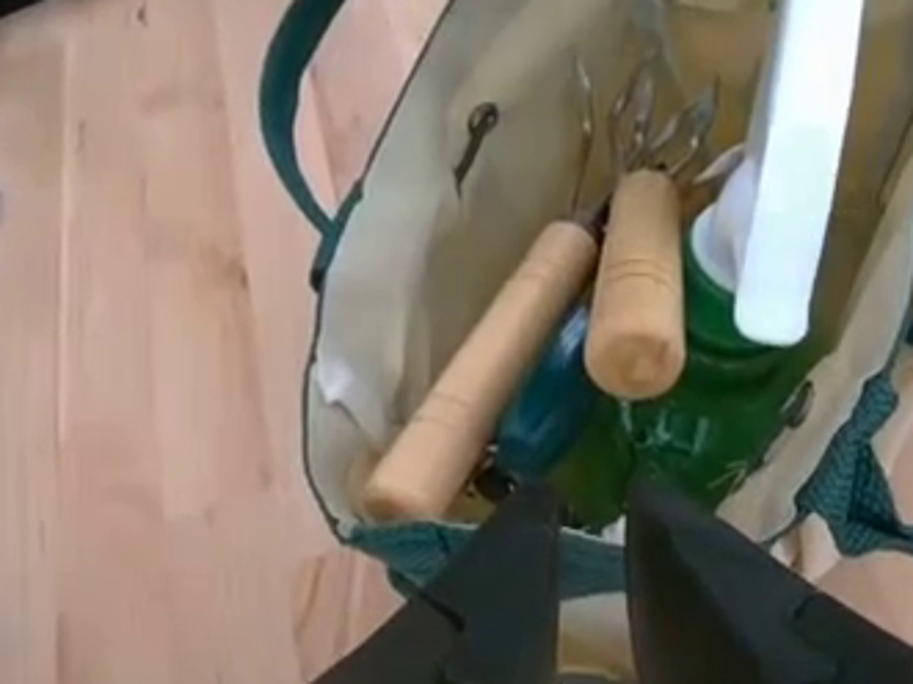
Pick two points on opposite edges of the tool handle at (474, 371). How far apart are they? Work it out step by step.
Real span ≈ 1.6 cm
Opposite edges: (452, 356), (509, 396)
Span in pixels = √((509 - 452)² + (396 - 356)²) = 70 px
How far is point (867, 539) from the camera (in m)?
0.15
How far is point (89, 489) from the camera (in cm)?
35.6
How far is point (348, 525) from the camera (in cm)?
16.4
